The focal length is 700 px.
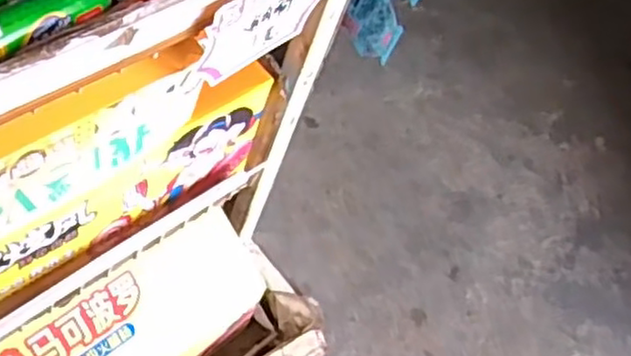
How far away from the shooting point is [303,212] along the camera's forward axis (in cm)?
110.1

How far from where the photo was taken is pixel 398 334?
3.389 feet

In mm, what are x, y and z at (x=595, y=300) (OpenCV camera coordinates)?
(407, 180, 1168)

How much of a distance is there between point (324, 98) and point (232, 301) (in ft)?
2.25

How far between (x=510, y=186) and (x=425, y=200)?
0.514ft

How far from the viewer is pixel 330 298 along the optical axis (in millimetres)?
1029

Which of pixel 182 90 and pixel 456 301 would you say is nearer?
pixel 182 90

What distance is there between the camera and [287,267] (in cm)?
101.5

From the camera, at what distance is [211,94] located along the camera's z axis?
18.49 inches

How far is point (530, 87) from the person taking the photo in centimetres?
137.7

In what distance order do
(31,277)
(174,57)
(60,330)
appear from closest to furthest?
(174,57) → (31,277) → (60,330)

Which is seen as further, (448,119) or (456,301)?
(448,119)

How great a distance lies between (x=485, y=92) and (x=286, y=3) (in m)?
1.02

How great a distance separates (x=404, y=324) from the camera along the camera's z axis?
104.3cm

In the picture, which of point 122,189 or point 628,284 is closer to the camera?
point 122,189

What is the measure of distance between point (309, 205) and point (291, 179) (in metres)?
0.05

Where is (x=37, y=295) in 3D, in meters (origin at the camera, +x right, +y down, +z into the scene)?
(-0.194, 0.083, 0.465)

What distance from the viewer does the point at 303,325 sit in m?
0.68

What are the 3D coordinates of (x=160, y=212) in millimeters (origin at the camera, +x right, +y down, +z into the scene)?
(-121, 27, 531)

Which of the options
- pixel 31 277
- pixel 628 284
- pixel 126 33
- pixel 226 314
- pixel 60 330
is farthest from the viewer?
pixel 628 284

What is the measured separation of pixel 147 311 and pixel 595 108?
1041 millimetres

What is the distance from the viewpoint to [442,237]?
1143 millimetres

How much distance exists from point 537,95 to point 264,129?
3.039 feet
